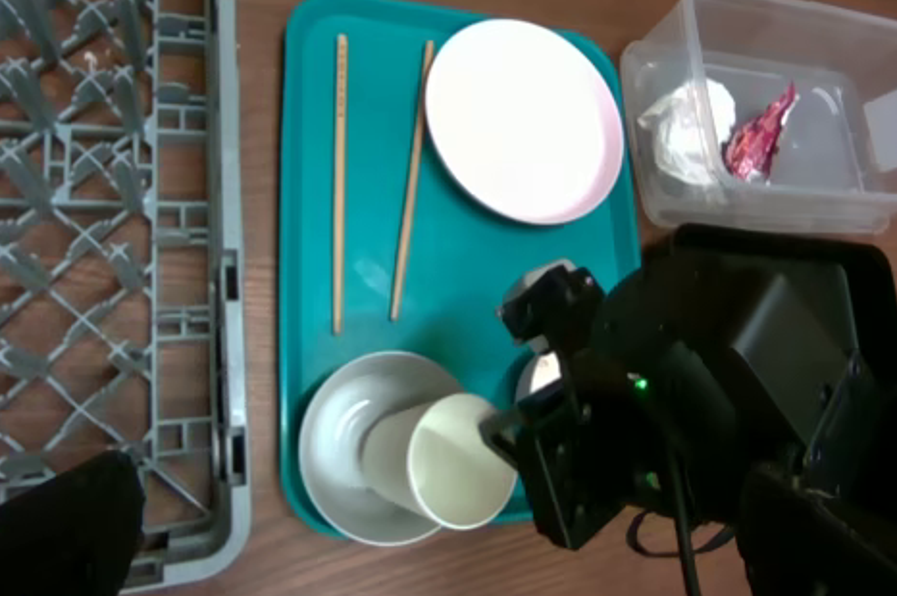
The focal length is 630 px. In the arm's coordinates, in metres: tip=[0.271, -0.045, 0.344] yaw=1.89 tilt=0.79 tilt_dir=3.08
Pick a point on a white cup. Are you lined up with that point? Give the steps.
White cup: at (430, 466)
Spot straight below the gripper: (249, 444)
Offset right in the picture ≈ 0.094 m
Offset up in the picture ≈ -0.010 m
Picture right, in the arm's axes = (cos(yaw), sin(yaw)) = (cos(1.89), sin(1.89)) = (-0.314, 0.949)
Picture up, in the arm's axes = (-sin(yaw), cos(yaw)) = (-0.949, -0.314)
Move = offset right × picture right + offset up × picture up = 0.094 × (-0.314, 0.949) + (-0.010) × (-0.949, -0.314) = (-0.020, 0.092) m
Goal = tip + move = (0.271, -0.045) + (-0.020, 0.092) = (0.251, 0.047) m
Distance to move = √((-0.020)² + 0.092²) = 0.094 m
Lined up (within 0.02 m)? 0.094 ≥ 0.02, so no
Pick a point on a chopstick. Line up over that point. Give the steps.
Chopstick: at (416, 141)
Spot straight below the gripper: (249, 444)
Offset right in the picture ≈ 0.107 m
Offset up in the picture ≈ 0.236 m
Picture right, in the arm's axes = (cos(yaw), sin(yaw)) = (cos(1.89), sin(1.89)) = (-0.314, 0.949)
Picture up, in the arm's axes = (-sin(yaw), cos(yaw)) = (-0.949, -0.314)
Move = offset right × picture right + offset up × picture up = 0.107 × (-0.314, 0.949) + 0.236 × (-0.949, -0.314) = (-0.258, 0.027) m
Goal = tip + move = (0.271, -0.045) + (-0.258, 0.027) = (0.013, -0.018) m
Distance to move = √((-0.258)² + 0.027²) = 0.259 m
Lined up before moving (within 0.02 m)? 0.259 ≥ 0.02, so no
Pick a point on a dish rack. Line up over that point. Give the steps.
Dish rack: at (37, 312)
Spot straight below the gripper: (249, 444)
Offset right in the picture ≈ -0.135 m
Offset up in the picture ≈ 0.077 m
Picture right, in the arm's axes = (cos(yaw), sin(yaw)) = (cos(1.89), sin(1.89)) = (-0.314, 0.949)
Picture up, in the arm's axes = (-sin(yaw), cos(yaw)) = (-0.949, -0.314)
Move = offset right × picture right + offset up × picture up = -0.135 × (-0.314, 0.949) + 0.077 × (-0.949, -0.314) = (-0.031, -0.152) m
Goal = tip + move = (0.271, -0.045) + (-0.031, -0.152) = (0.240, -0.197) m
Distance to move = √((-0.031)² + (-0.152)²) = 0.155 m
Lined up before moving (within 0.02 m)? 0.155 ≥ 0.02, so no
